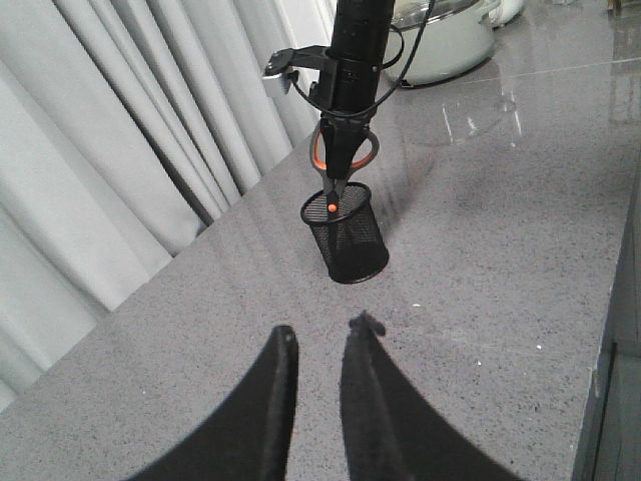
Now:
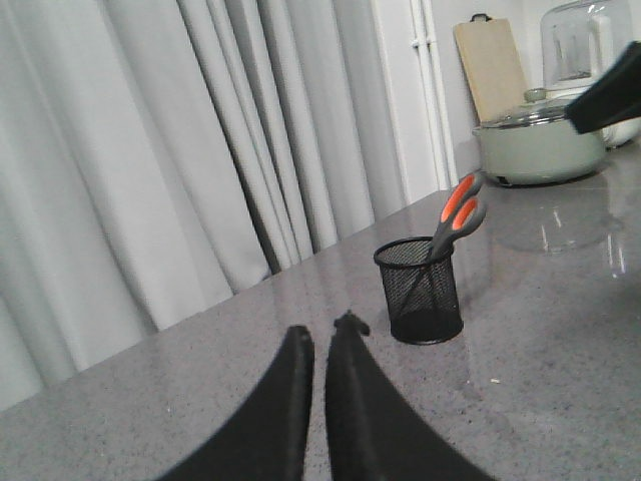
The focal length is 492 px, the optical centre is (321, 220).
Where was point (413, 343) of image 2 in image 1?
[348, 282]
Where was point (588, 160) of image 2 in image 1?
[480, 50]
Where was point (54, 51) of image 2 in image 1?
out of view
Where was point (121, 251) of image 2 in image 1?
[49, 250]
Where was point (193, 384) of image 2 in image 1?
[160, 361]
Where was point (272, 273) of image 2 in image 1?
[205, 225]
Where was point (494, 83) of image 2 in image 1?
out of view
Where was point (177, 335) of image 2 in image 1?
[130, 313]
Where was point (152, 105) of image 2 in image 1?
[33, 93]
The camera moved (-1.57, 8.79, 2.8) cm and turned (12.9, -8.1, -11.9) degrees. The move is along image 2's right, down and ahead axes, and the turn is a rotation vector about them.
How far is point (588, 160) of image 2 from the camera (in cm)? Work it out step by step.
Same point in image 1: (480, 50)
Lens distortion: small
Corrected for the turn = (480, 50) rotated by (-12.9, 8.1, 11.9) degrees = (573, 203)
Disparity in y = 203 − 160 = 43 px
Pixels from centre = 203 − 220 = -17 px
Depth = (focal length × move down − pixels from centre × move ahead) ÷ disparity = (492 × 8.79 − (-17) × 2.8) ÷ 43 = (4324.68 − (-47.6)) ÷ 43 = 4372.28 ÷ 43 = 101.7 cm
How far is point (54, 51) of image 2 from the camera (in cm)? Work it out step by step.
Same point in image 1: out of view, so can't triangulate
Depth by eye ≈ 60.6 cm
